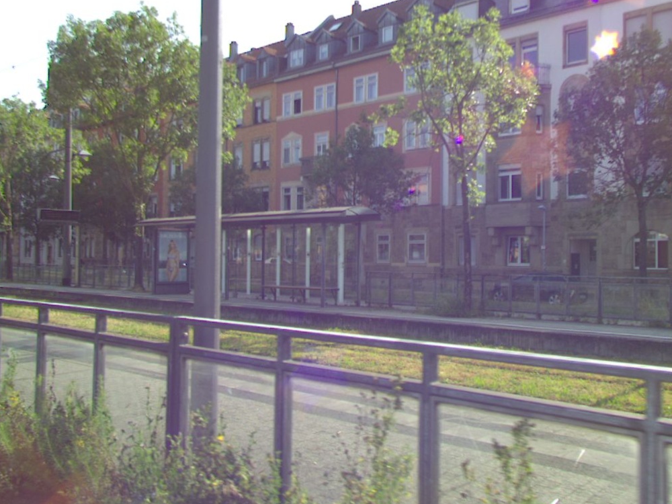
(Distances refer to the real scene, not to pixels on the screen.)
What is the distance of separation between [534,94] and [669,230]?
68.1 feet

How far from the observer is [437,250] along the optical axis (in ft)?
134

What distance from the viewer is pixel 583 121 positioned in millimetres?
27043

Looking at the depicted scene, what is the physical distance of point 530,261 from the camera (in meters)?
41.5

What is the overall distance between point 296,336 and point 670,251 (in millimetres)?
29950

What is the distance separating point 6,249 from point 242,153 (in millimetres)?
23473

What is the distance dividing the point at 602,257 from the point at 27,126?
93.9 feet

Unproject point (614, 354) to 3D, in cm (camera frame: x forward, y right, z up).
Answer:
(1087, 455, -162)

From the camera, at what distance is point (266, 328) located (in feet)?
50.1

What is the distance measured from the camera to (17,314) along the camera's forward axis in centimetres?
1935

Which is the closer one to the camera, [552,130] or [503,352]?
[503,352]

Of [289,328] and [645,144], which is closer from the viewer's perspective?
[289,328]

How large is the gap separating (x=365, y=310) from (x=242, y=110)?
40.3 feet

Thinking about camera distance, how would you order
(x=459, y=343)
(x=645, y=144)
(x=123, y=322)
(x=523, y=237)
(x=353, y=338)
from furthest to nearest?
(x=523, y=237)
(x=645, y=144)
(x=123, y=322)
(x=353, y=338)
(x=459, y=343)

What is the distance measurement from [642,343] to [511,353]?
208 centimetres

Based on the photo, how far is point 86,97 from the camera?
27098mm

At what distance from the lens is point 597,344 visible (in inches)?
437

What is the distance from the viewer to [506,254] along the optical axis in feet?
124

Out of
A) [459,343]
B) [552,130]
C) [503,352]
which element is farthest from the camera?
[552,130]

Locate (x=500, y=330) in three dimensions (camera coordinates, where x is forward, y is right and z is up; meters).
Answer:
(12.23, 3.02, -1.41)

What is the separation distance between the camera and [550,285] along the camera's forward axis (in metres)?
14.7

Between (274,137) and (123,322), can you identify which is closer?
(123,322)

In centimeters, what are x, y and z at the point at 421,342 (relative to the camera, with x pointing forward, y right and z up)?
(1292, 166, -169)
